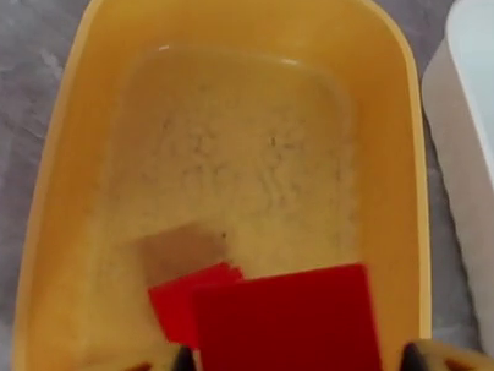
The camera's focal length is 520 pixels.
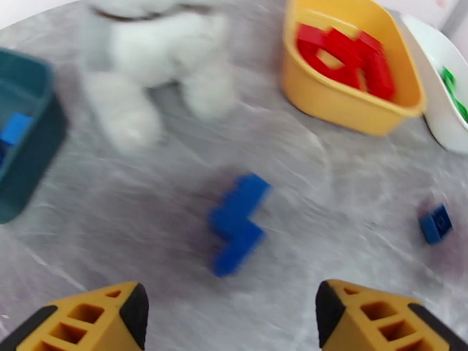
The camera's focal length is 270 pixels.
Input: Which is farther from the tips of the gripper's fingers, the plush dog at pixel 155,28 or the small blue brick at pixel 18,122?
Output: the small blue brick
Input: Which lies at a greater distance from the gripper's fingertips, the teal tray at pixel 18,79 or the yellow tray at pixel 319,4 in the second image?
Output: the yellow tray
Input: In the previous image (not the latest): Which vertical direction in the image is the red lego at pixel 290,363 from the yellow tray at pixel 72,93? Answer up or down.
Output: down
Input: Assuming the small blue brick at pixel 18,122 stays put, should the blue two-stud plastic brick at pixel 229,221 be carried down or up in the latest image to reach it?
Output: up
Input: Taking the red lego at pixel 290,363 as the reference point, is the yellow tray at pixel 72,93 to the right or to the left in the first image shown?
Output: left
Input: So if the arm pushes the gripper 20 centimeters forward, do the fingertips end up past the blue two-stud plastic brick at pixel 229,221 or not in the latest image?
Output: yes
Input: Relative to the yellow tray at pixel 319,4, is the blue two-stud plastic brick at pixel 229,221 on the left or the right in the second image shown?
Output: left
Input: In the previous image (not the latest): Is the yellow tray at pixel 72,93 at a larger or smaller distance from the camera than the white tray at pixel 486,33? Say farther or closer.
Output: closer
